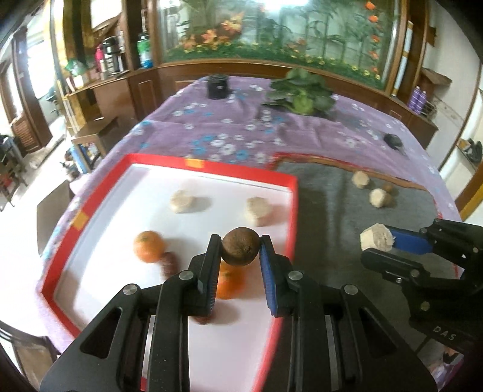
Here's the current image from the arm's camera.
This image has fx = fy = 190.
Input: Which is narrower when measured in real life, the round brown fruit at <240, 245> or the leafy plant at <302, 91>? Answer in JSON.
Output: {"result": "round brown fruit"}
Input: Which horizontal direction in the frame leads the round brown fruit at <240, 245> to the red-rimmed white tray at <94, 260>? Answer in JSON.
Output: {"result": "left"}
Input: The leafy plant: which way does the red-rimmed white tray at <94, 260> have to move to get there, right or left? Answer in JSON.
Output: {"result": "right"}
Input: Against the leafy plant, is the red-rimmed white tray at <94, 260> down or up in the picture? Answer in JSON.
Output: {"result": "down"}
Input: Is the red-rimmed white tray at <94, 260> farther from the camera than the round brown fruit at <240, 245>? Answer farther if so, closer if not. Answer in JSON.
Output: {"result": "farther"}
